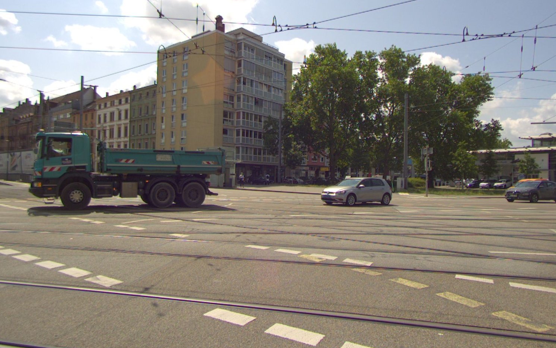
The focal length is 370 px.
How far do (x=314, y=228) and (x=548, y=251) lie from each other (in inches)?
188

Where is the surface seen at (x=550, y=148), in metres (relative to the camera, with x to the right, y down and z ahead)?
(50.16, -4.49, 71.28)

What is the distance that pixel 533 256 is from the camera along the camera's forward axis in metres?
7.07

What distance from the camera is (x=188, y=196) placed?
1619 centimetres

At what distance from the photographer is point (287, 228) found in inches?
381

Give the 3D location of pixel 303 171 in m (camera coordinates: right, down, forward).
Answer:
(5.12, -0.59, 76.25)

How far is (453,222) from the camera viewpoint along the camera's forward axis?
11.7m

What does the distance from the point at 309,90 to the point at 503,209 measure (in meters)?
40.0

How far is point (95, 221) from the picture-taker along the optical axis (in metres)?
9.85

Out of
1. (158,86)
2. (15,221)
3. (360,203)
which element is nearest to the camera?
(15,221)

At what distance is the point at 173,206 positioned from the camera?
14.5 meters

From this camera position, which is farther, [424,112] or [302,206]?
[424,112]

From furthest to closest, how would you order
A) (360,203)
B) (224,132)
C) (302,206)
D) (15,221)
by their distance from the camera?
(224,132), (360,203), (302,206), (15,221)

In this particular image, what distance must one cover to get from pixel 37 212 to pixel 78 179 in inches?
106

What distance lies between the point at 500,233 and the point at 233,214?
7645 millimetres

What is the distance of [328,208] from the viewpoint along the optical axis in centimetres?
1547

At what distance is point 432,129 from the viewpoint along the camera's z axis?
60253mm

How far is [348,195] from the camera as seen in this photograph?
18932 mm

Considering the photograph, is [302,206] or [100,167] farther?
[302,206]

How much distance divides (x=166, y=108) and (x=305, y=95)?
2482 centimetres

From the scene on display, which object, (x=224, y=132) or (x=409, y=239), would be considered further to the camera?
(x=224, y=132)

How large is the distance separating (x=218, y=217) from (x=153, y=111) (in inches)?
2346

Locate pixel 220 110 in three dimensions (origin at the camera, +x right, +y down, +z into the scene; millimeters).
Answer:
(-9024, -9585, 56931)
